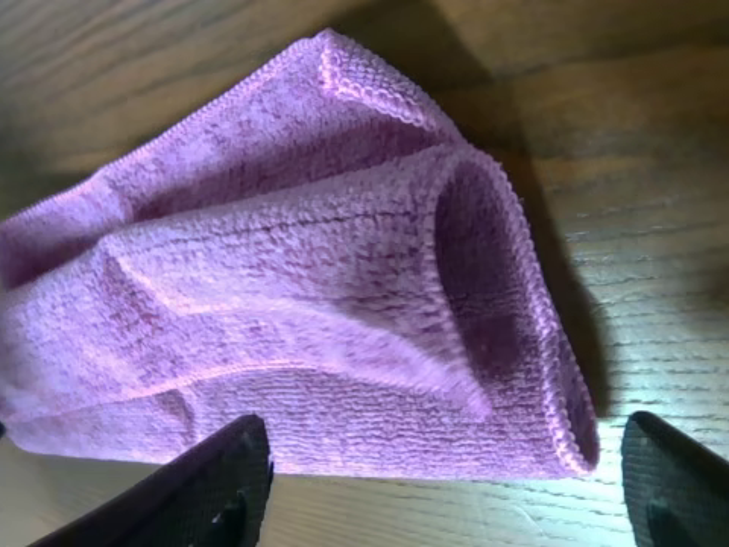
Are my finger tips less than 70 mm off from the purple cloth at [280, 272]?
Yes.

